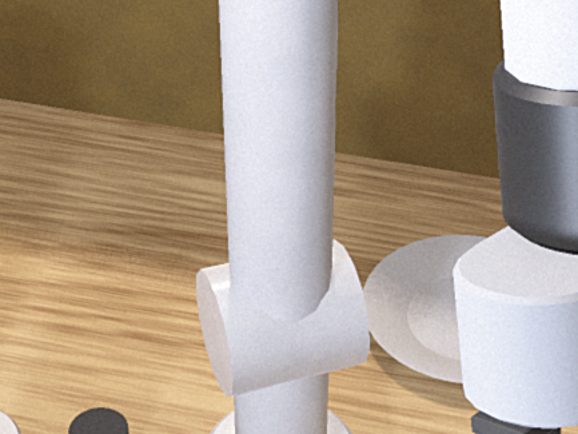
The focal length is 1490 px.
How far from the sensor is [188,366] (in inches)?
43.66

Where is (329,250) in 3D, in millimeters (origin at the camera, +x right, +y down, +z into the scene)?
(23, 19, 868)

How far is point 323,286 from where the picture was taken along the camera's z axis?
2.890 feet

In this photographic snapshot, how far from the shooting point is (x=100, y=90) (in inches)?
52.12

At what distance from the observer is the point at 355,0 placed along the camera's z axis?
1.198 meters

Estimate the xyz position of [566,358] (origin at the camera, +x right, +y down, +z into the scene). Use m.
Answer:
(0.076, 0.039, 0.406)

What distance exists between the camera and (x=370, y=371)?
110.5 cm

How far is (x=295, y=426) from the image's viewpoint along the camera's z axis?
0.942m

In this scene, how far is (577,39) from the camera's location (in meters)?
0.400

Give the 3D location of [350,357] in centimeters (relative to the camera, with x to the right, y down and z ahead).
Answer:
(3.7, 8.5, 90.4)

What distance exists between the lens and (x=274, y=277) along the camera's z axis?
0.857 metres

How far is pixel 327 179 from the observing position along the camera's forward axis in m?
0.832
